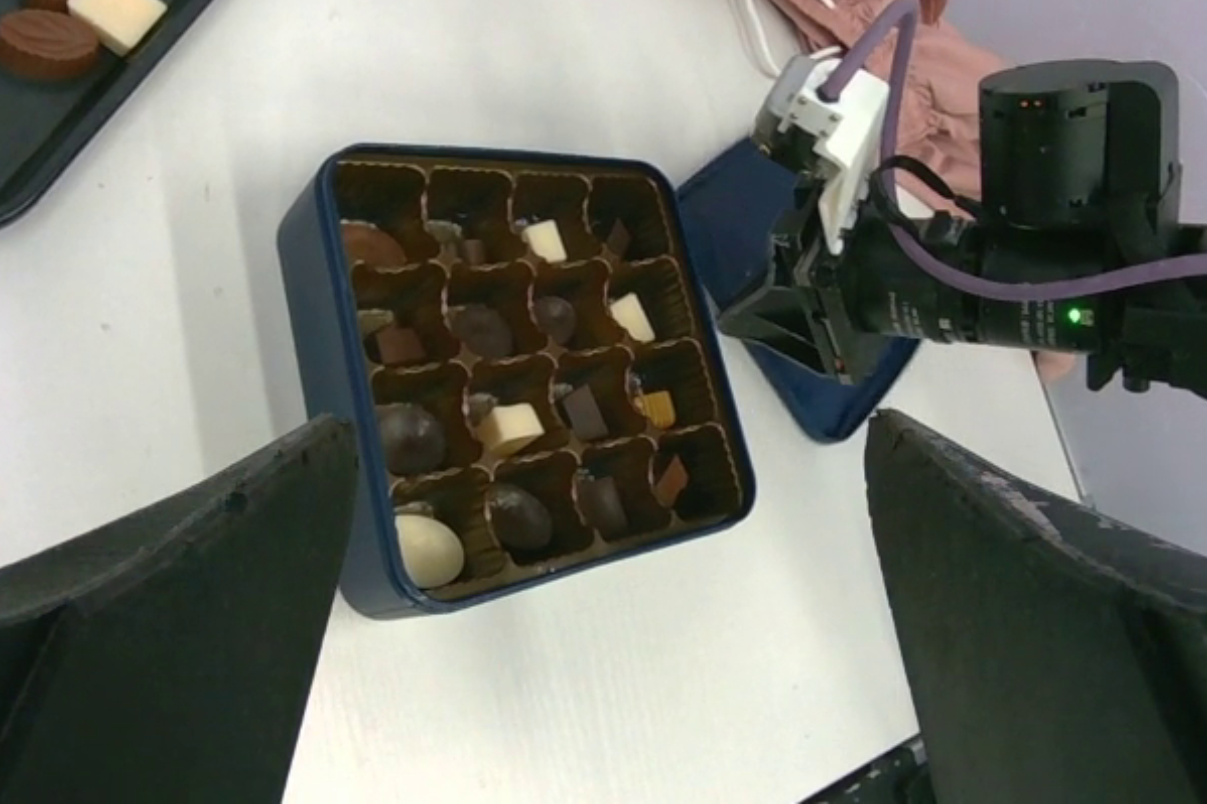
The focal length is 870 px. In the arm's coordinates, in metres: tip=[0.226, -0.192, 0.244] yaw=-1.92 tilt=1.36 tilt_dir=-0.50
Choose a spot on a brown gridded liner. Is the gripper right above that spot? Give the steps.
Brown gridded liner: at (438, 200)
Where the gripper would land: (252, 589)
Offset right in the picture: about 0.046 m
Offset up in the picture: about 0.169 m
Picture right, in the arm's axes = (cos(yaw), sin(yaw)) = (cos(-1.92), sin(-1.92)) = (-0.342, -0.940)
Picture up, in the arm's axes = (-sin(yaw), cos(yaw)) = (0.940, -0.342)
Move = offset right * picture right + offset up * picture up = 0.046 * (-0.342, -0.940) + 0.169 * (0.940, -0.342) = (0.143, -0.101) m
Target = tip + move = (0.226, -0.192) + (0.143, -0.101) = (0.369, -0.293) m
Length of the move = sqrt(0.143^2 + (-0.101)^2) = 0.175 m
Lined up (within 0.02 m)? 0.175 >= 0.02, so no
